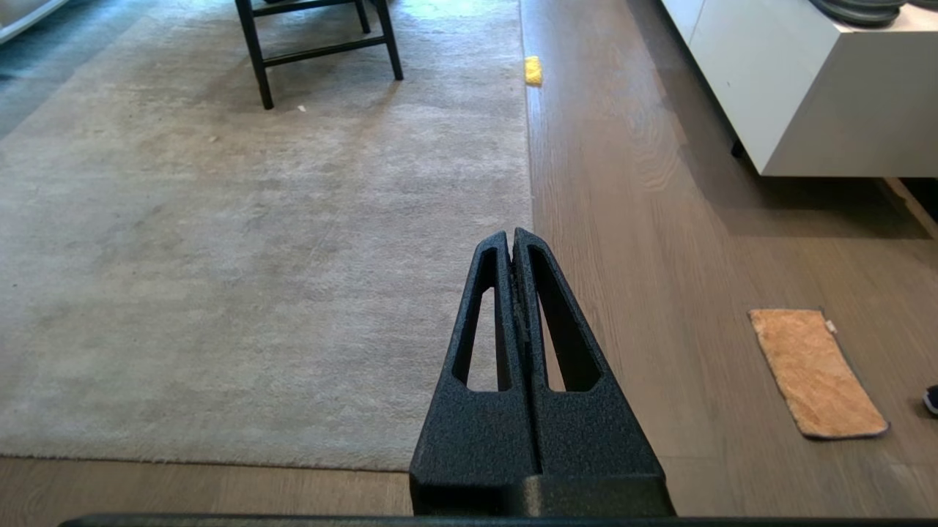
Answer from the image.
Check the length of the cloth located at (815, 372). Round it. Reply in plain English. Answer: I'd put the cloth located at (815, 372) at 24 centimetres.
